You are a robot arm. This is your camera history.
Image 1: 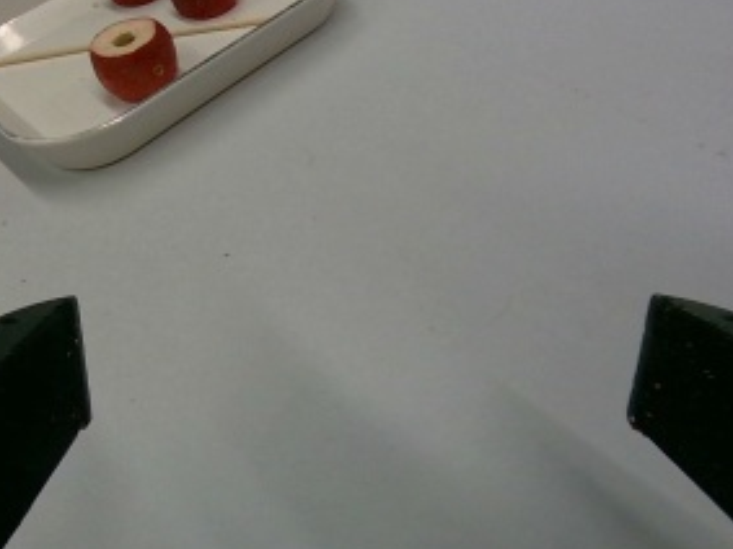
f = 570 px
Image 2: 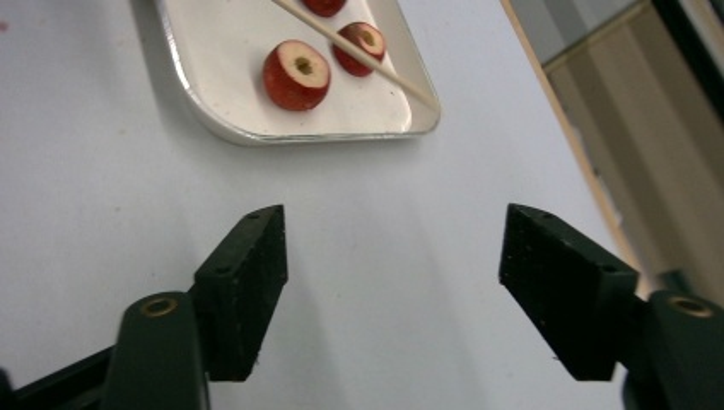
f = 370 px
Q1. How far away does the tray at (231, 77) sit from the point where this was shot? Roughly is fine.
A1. 16 centimeters

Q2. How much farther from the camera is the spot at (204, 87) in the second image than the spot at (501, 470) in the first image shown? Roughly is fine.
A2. 4 centimeters

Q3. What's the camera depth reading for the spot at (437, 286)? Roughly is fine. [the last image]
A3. 20 centimeters

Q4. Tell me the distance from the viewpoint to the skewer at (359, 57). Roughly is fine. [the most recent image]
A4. 20 centimeters

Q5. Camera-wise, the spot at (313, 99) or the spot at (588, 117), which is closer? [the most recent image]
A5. the spot at (313, 99)

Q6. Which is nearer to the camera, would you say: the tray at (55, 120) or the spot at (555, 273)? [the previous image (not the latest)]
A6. the spot at (555, 273)

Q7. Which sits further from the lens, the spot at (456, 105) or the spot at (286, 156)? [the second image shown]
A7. the spot at (456, 105)

